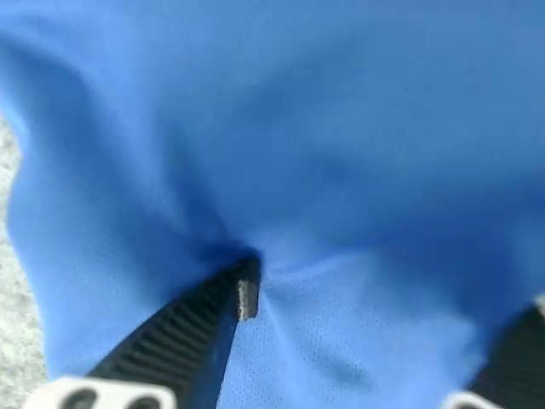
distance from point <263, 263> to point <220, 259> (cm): 1.5
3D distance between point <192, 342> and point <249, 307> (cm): 3.2
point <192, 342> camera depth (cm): 9.2
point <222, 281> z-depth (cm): 11.5
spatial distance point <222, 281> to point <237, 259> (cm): 1.6
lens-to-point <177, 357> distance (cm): 8.7
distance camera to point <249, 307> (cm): 12.2
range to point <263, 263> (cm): 12.9
